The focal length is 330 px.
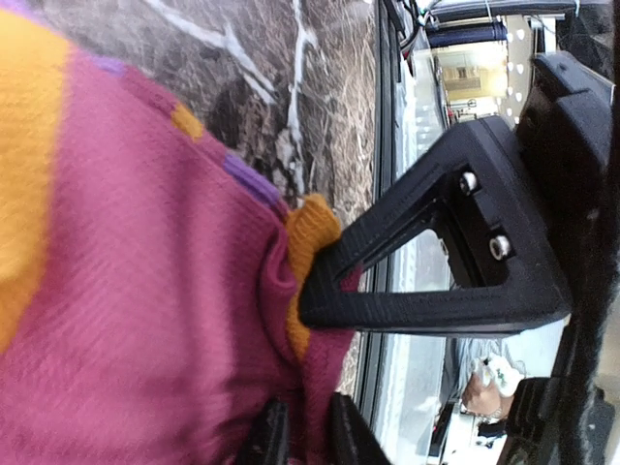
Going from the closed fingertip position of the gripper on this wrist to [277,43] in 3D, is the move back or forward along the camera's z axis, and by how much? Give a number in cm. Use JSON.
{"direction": "forward", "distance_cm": 2.3}

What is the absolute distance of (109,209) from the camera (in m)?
0.054

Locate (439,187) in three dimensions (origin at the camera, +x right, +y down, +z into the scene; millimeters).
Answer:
(41, -14, 94)

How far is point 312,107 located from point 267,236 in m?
0.071

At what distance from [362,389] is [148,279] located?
0.169 meters

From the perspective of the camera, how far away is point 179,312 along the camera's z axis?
69 millimetres

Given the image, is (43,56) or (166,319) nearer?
(43,56)

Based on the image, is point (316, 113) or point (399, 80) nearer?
point (316, 113)

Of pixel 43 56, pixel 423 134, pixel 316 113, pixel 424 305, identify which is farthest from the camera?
pixel 423 134

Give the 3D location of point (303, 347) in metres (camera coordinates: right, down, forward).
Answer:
(0.000, 0.034, 0.095)

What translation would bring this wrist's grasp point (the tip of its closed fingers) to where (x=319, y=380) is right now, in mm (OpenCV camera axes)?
(3, -9, 1)

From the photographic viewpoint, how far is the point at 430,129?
457 millimetres

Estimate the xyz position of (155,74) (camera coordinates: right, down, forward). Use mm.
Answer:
(-35, -38, 67)

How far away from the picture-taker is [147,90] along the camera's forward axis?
0.207ft

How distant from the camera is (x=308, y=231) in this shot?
97 millimetres

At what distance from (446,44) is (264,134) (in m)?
0.743

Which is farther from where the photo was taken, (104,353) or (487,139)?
(487,139)

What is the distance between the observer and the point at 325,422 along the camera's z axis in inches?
3.38

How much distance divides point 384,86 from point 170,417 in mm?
262

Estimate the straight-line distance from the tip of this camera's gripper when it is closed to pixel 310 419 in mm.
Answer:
4

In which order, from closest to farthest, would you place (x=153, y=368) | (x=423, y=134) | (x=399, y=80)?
(x=153, y=368)
(x=399, y=80)
(x=423, y=134)

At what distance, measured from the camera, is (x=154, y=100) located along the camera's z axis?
65mm

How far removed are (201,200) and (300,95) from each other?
74 millimetres

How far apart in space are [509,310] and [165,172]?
0.089 metres

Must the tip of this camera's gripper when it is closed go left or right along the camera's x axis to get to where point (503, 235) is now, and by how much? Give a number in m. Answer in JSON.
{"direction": "right", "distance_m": 0.053}

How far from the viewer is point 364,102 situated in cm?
20.1

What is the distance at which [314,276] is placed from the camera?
0.099 meters
